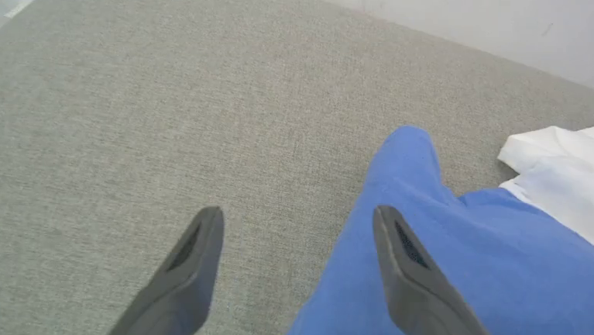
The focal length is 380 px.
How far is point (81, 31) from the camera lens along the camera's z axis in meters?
0.289

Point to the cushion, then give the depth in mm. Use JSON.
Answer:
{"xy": [51, 126], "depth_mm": 227}

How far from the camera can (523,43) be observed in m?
0.538

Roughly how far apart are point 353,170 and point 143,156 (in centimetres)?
12.4

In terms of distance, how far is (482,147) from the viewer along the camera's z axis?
272 millimetres

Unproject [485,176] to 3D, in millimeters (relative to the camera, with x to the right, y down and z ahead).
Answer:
(126, 6, 252)

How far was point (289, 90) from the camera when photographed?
0.277 metres

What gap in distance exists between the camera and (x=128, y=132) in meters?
0.231

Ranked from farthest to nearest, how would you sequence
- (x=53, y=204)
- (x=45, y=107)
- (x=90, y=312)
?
(x=45, y=107)
(x=53, y=204)
(x=90, y=312)

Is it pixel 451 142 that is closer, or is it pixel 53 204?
pixel 53 204

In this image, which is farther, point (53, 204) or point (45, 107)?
point (45, 107)

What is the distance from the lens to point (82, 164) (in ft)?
0.702

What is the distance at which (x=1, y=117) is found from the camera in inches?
8.93

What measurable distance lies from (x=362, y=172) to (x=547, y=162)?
11.5 cm

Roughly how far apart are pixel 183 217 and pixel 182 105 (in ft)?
0.275

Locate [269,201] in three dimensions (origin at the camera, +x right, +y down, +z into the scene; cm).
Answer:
(-1.5, 1.9, 21.4)

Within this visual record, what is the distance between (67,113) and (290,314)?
17.8 cm

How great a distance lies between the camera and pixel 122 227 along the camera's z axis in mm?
195
